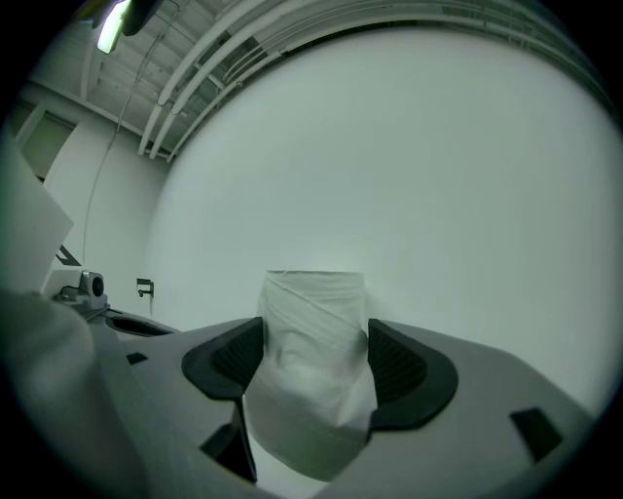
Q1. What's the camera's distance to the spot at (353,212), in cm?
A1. 17.3 cm

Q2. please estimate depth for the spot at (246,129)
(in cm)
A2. 37.8 cm

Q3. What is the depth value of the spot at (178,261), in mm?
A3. 410 mm

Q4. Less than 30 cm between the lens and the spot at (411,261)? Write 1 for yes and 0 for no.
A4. 1

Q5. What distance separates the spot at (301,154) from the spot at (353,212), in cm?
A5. 15.3 cm

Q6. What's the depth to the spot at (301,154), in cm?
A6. 23.3 cm

